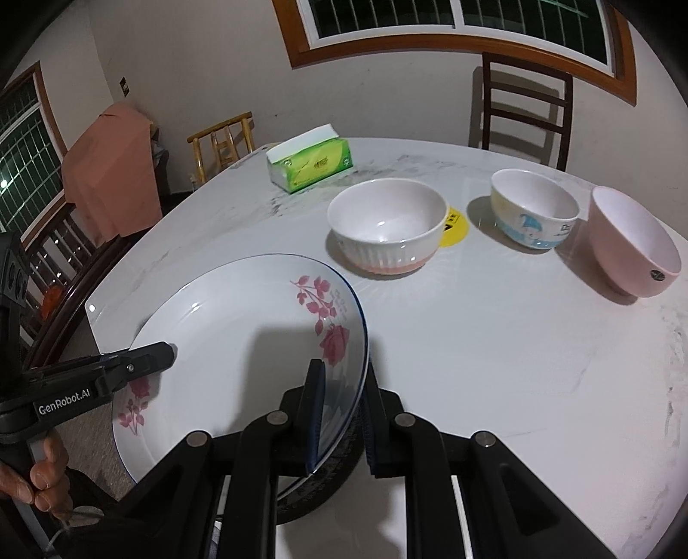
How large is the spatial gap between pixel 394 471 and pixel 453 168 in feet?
1.534

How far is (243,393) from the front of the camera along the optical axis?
144mm

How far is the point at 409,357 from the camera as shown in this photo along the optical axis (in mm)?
200

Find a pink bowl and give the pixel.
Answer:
[632, 241]

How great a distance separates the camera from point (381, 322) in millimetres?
225

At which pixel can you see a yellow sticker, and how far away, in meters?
(456, 228), 0.288 meters

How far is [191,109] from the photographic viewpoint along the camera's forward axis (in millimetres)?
1260

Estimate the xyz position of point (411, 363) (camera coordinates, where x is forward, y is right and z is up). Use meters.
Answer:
(0.195, 0.056, -0.051)

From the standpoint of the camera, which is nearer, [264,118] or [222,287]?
[222,287]

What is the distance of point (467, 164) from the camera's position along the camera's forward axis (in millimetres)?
398

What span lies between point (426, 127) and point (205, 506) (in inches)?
48.19

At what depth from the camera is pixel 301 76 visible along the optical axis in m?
0.913

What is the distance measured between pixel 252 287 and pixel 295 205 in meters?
0.248

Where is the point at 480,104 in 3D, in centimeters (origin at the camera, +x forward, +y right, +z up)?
(71.3, 55.1, 75.3)

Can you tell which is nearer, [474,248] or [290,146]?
[474,248]

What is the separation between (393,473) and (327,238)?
11.16 inches

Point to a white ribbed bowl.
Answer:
(387, 223)

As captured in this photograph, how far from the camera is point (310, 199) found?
1.291 ft

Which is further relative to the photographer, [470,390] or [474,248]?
[474,248]

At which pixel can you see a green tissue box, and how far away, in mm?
(310, 161), 397 mm

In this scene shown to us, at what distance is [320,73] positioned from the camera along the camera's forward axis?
0.877m
